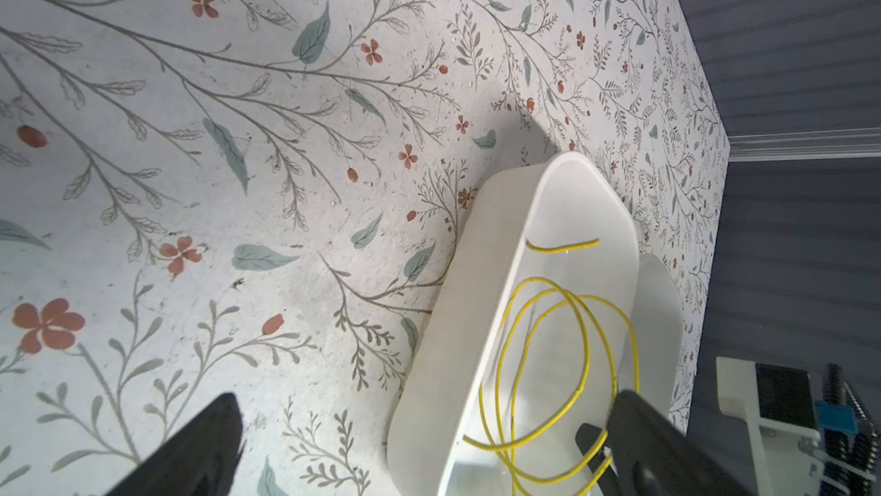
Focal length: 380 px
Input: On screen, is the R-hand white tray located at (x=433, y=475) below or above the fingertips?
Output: The R-hand white tray located at (x=433, y=475) appears below the fingertips in the 2D image.
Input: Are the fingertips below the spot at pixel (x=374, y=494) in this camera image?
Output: No.
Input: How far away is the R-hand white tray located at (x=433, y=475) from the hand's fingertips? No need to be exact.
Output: 5 in from the fingertips.
